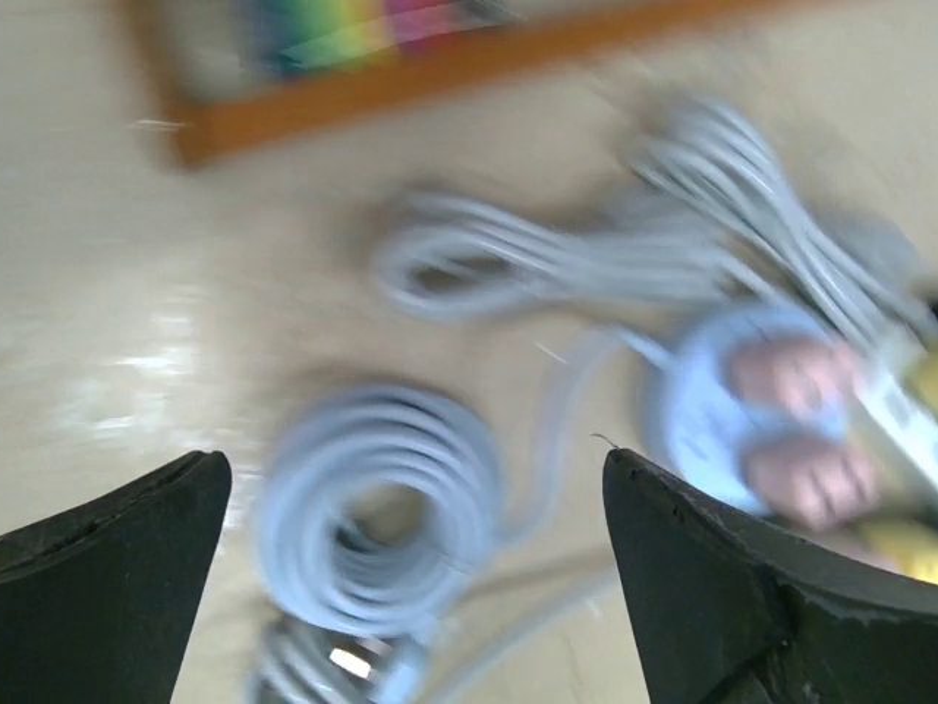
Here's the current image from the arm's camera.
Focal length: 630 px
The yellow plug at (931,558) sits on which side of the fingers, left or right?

right

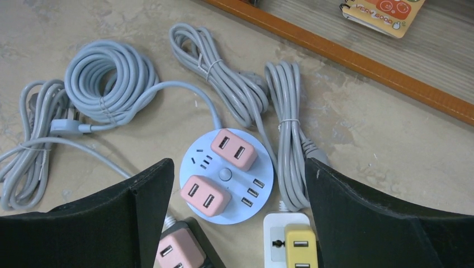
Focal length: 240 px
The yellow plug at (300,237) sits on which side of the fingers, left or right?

right

